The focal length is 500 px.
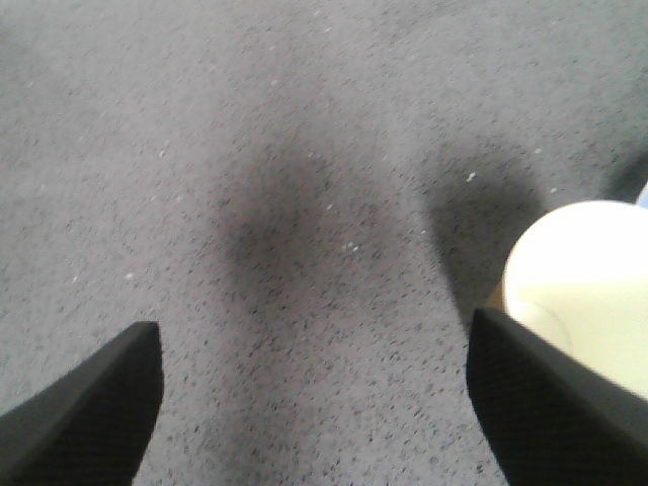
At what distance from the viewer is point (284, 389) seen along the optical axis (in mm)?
324

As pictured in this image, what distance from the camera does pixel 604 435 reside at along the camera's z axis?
0.070 m

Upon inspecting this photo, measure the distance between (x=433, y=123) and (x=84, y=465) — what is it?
1.177 feet

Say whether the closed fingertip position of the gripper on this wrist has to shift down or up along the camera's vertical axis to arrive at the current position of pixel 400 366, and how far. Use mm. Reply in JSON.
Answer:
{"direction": "down", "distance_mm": 61}

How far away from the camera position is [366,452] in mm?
306

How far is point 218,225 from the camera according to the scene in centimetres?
37.6

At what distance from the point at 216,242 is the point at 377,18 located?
0.800ft

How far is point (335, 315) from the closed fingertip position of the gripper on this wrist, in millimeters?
223

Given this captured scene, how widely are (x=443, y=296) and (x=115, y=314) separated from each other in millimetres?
229

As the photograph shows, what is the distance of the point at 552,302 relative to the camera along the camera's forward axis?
275mm

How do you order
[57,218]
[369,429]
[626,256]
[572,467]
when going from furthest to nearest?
[57,218] > [369,429] > [626,256] > [572,467]

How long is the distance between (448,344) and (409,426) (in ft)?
0.186

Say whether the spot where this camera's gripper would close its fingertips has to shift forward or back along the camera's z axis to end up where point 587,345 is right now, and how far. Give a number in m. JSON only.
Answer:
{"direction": "forward", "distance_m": 0.152}

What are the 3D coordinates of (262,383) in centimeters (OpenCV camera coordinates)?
(-3.4, 10.3, 32.6)

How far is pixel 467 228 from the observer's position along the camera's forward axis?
1.170ft

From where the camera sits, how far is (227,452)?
0.312 meters

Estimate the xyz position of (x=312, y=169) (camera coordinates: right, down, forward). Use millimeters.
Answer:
(-2, -43, 387)

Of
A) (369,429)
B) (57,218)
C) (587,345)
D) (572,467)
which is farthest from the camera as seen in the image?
(57,218)

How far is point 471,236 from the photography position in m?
0.354

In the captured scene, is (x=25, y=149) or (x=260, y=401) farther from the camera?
(x=25, y=149)

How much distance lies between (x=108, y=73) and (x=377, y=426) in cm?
36.5

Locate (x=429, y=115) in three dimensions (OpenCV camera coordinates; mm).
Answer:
(91, -86, 397)

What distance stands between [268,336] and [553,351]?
10.18 inches

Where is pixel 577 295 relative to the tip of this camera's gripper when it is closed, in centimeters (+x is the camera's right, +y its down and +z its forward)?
(13.8, 0.7, 14.6)

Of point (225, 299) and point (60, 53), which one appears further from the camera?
point (60, 53)

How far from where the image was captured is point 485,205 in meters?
0.362

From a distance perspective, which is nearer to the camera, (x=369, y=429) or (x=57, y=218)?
(x=369, y=429)
